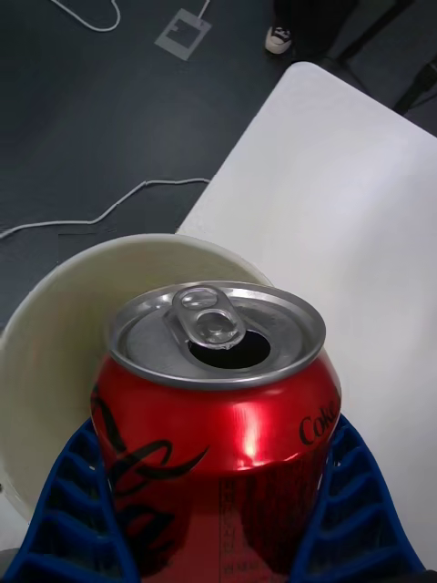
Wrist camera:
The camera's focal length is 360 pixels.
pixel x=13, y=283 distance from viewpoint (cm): 120.6
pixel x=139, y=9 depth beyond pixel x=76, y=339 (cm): 121.8
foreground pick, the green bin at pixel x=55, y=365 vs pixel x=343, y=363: green bin at pixel x=55, y=365
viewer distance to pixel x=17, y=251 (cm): 123.1
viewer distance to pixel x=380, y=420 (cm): 48.6
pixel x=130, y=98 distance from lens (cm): 142.2
